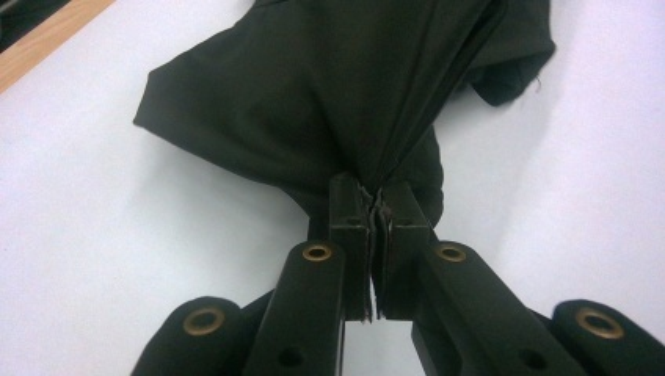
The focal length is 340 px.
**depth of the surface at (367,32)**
150 millimetres

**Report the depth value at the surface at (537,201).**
173 millimetres

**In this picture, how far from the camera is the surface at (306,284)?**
65 millimetres

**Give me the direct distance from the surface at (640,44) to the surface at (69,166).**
378 millimetres

